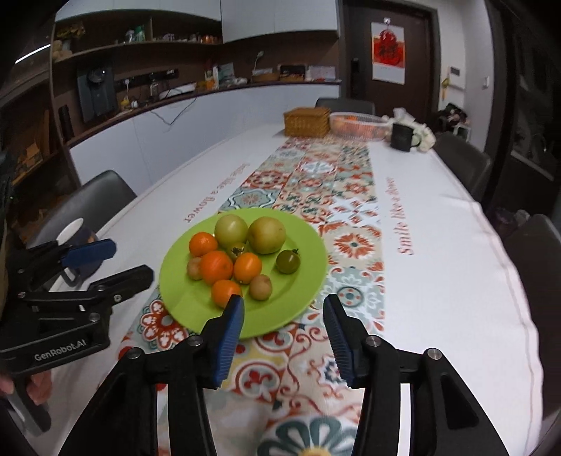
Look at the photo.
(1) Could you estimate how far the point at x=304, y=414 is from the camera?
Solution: About 142 mm.
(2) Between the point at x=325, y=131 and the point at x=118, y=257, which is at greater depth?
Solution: The point at x=325, y=131.
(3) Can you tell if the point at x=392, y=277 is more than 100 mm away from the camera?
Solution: Yes.
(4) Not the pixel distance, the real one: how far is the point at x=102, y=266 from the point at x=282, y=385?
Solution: About 363 mm.
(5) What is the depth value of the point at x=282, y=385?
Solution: About 165 mm.
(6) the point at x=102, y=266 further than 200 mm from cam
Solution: Yes.
